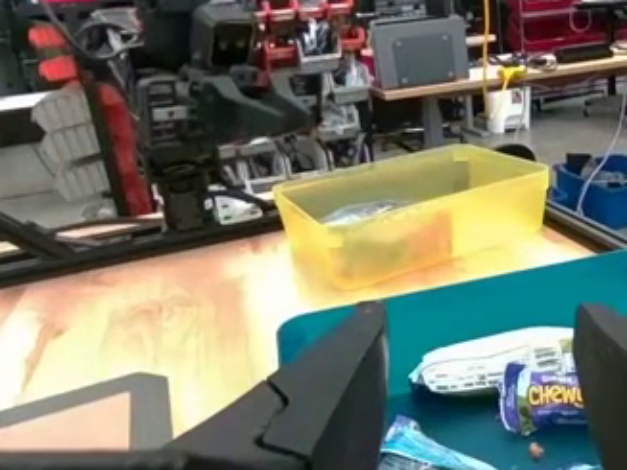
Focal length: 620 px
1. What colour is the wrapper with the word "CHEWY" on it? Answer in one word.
Purple
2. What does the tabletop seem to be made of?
Light wood
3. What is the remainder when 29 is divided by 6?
5
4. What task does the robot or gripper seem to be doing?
Picking up packaged snacks
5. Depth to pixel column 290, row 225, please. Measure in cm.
66
